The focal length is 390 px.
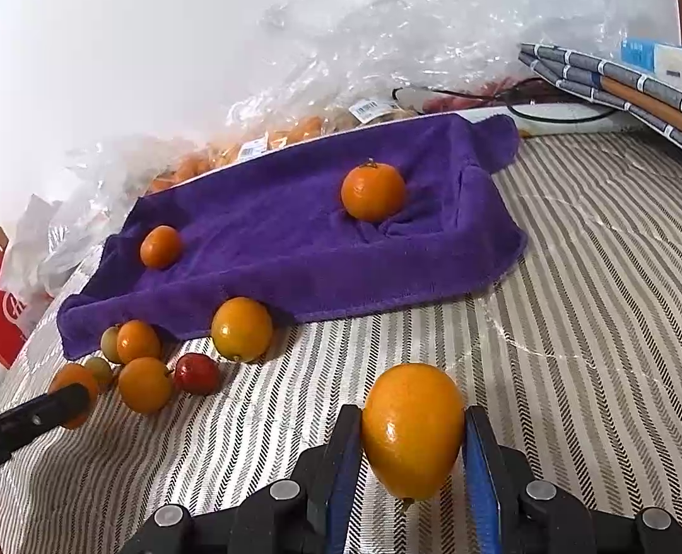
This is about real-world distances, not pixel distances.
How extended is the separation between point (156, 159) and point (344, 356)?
436 mm

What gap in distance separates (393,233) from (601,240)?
0.410ft

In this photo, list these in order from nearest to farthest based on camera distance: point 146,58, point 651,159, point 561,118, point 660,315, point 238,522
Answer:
point 238,522, point 660,315, point 651,159, point 561,118, point 146,58

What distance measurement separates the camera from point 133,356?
0.726 feet

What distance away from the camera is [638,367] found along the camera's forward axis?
121 mm

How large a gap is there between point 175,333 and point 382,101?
32.5 cm

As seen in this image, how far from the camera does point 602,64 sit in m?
0.238

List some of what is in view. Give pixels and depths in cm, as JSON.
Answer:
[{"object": "yellow-orange fruit", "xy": [412, 431], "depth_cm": 9.5}]

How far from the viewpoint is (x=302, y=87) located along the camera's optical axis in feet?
1.555

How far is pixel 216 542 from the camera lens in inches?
2.45

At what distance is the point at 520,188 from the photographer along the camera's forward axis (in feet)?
0.834

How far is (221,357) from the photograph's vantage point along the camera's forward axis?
218 millimetres

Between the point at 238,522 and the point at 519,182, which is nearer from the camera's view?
the point at 238,522

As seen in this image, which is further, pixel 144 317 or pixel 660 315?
pixel 144 317

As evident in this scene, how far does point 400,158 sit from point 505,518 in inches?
11.77

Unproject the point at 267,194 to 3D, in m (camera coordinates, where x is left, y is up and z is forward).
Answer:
(0.075, 0.083, 0.380)

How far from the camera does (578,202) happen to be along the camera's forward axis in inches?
8.75

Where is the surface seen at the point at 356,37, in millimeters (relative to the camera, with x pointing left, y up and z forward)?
(-5, 312, 438)
